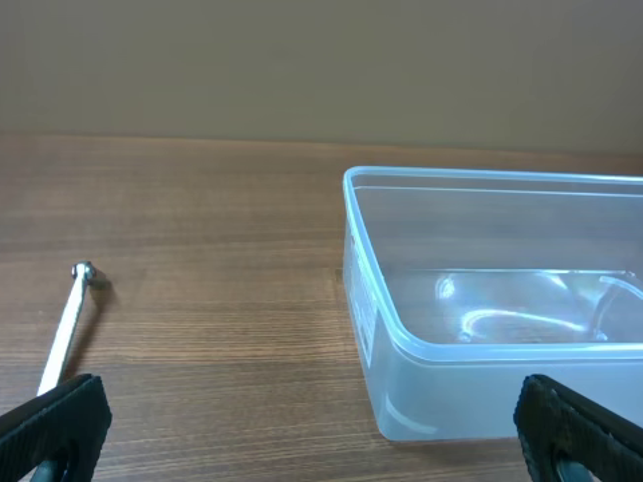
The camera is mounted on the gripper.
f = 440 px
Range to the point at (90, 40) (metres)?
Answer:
Estimated at 0.509 metres.
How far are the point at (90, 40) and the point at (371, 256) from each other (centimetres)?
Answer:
About 47.2 centimetres apart.
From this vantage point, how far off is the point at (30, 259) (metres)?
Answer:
0.363 metres.
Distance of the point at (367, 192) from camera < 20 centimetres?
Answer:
No.
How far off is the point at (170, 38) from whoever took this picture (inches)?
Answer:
Estimated at 20.4 inches.
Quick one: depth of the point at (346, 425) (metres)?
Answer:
The depth is 0.266 metres.
